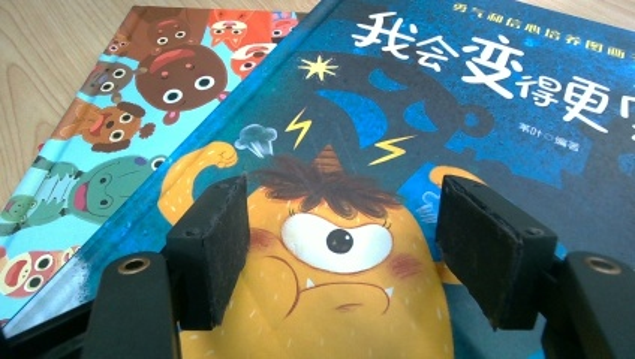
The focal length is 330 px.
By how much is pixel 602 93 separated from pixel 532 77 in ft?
0.094

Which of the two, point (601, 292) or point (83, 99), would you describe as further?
point (83, 99)

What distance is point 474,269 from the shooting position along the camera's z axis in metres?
0.075

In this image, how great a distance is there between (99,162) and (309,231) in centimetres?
9.2

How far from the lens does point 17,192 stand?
0.410 feet

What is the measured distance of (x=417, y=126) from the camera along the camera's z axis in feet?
0.426

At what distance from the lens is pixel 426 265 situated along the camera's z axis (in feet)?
0.332

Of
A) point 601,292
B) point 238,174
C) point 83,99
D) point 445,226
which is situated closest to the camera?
point 601,292

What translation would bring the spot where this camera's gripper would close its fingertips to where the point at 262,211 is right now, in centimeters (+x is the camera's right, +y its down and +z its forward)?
(-2.7, 0.4, -0.1)

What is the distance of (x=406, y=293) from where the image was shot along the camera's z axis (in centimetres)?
9.7

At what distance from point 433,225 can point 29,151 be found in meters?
0.190

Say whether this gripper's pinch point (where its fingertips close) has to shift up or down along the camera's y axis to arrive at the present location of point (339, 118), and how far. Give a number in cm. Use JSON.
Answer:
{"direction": "up", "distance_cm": 3.1}

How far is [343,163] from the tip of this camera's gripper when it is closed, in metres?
0.015

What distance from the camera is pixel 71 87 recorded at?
0.182m

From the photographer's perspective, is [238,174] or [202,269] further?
[238,174]

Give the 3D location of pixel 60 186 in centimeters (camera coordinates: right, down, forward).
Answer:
(-10.0, 0.3, 12.6)

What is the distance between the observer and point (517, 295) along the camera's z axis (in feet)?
0.210

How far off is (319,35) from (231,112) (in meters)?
0.062

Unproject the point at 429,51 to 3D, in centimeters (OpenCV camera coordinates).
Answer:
(5.3, -6.0, 15.3)

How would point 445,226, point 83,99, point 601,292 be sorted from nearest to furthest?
point 601,292
point 445,226
point 83,99

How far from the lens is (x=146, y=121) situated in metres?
0.142

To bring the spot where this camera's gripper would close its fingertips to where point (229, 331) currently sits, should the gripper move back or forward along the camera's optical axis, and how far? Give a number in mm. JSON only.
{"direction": "back", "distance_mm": 21}

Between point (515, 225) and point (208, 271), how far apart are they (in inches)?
2.45

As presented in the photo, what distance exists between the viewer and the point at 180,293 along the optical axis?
0.064m

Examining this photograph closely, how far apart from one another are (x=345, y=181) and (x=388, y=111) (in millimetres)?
39

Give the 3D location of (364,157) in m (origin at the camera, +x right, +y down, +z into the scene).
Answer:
(0.018, -0.008, 0.122)

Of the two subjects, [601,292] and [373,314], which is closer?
[601,292]
